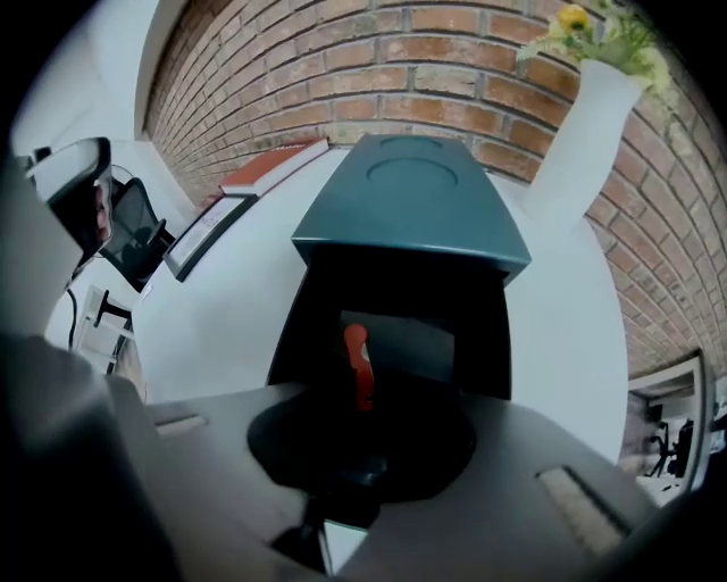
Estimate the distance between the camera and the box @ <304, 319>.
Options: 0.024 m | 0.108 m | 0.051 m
0.108 m
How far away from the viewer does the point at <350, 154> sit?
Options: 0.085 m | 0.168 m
0.168 m
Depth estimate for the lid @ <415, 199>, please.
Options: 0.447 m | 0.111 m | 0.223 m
0.111 m
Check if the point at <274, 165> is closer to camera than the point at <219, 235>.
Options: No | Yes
No
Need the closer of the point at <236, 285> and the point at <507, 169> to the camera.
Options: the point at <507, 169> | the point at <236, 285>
the point at <236, 285>
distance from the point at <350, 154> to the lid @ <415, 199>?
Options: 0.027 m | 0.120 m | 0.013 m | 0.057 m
0.120 m
